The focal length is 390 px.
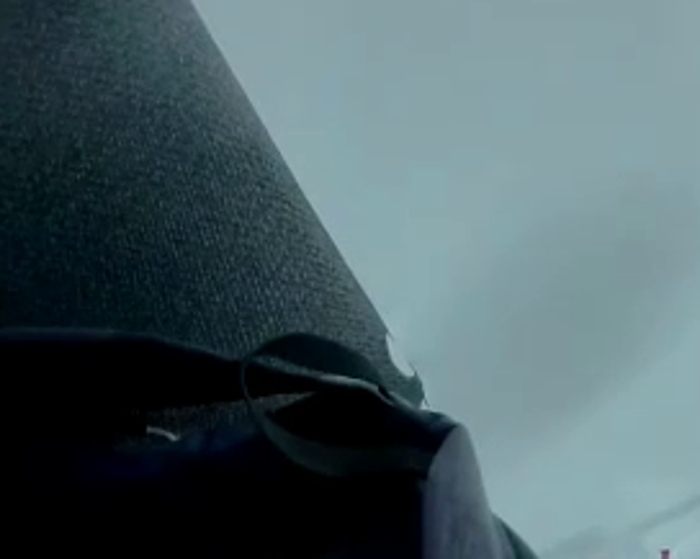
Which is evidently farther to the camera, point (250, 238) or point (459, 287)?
point (459, 287)

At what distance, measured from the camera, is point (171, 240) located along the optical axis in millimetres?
261

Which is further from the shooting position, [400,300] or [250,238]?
[400,300]

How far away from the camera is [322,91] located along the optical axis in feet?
0.949

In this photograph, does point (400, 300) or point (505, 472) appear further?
point (505, 472)

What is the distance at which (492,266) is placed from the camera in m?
0.331

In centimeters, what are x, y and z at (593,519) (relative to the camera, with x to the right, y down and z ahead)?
(38.8, 38.8, 46.9)

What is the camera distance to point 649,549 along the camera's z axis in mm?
387

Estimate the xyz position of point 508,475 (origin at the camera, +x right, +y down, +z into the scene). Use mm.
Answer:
(196, 250, 430)

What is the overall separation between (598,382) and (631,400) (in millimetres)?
70

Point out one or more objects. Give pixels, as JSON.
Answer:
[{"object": "dark backpack", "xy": [6, 526]}]

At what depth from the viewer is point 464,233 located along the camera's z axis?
1.054 feet

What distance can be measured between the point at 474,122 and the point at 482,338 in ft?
0.627

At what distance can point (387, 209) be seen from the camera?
1.045ft

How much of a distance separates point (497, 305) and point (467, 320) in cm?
3.2

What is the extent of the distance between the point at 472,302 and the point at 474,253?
4.6 cm

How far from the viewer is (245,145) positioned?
0.933ft

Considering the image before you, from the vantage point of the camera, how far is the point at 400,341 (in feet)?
1.188
